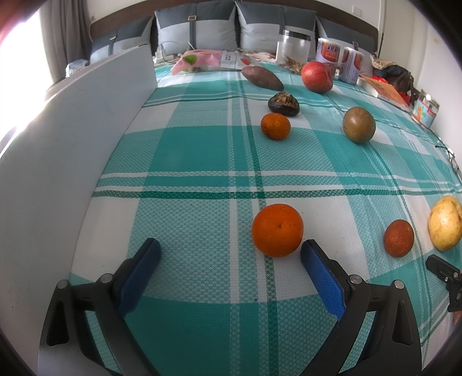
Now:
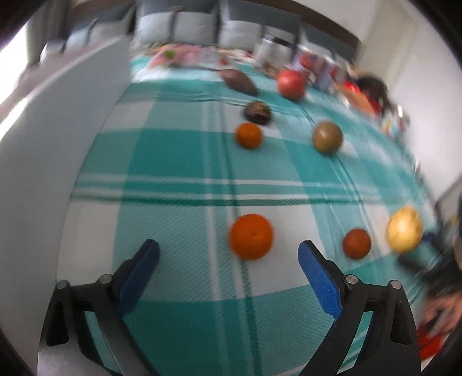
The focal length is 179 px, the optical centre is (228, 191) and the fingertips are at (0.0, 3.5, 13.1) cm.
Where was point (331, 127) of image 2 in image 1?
[362, 113]
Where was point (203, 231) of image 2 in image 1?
[224, 225]
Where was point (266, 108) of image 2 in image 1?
[292, 99]
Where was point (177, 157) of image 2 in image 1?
[200, 151]
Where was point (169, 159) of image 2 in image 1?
[192, 154]
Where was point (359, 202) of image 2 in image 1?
[398, 192]
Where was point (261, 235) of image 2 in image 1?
[287, 227]
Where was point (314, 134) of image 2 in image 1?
[345, 122]
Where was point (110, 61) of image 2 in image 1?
[130, 68]
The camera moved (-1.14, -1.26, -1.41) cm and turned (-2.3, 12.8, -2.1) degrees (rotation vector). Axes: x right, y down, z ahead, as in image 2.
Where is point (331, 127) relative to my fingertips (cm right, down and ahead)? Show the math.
Same point in image 1: (362, 113)
Lens distortion: too large to triangulate
Depth ≈ 20.2 cm
Right of the camera ≈ 14.0 cm
Down from the camera ≈ -8.6 cm
Offset = (right, down, depth) − fingertips = (14.0, -8.6, 20.2) − (0.0, 3.5, 13.1) = (14.0, -12.1, 7.1) cm
If I closed now, would that point be between the fingertips? no
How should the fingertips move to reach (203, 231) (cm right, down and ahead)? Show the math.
Same point in image 1: (224, 225)
Lens distortion: small
Without the rotation = (224, 225) rotated by (2.3, -12.8, 2.1) degrees = (182, 218)
Parallax in x = 182 − 203 = -21 px
Pixels from centre = 182 − 228 = -46 px
Depth = (focal length × move right − pixels from centre × move ahead) ÷ parallax = (179 × (-1.14) − (-46) × (-1.41)) ÷ (-21) = (-204.06 − 64.86) ÷ (-21) = -268.92 ÷ (-21) = 12.8 cm
Right of the camera = (x − centre x) × depth ÷ focal length = (203 − 228) × 12.8 ÷ 179 = -1.8 cm
Down from the camera = (y − centre y) × depth ÷ focal length = (231 − 191) × 12.8 ÷ 179 = 2.9 cm
Offset = (right, down, depth) − fingertips = (-1.8, 2.9, 12.8) − (0.0, 3.5, 13.1) = (-1.8, -0.6, -0.3) cm
If I closed now, would that point be between the fingertips? yes
